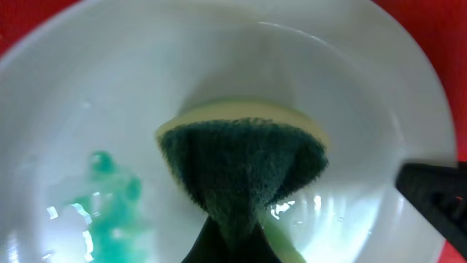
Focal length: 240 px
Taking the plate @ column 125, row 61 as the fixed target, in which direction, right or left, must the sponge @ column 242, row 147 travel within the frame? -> left
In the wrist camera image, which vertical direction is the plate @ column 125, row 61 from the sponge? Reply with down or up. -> up
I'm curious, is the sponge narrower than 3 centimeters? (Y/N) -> N
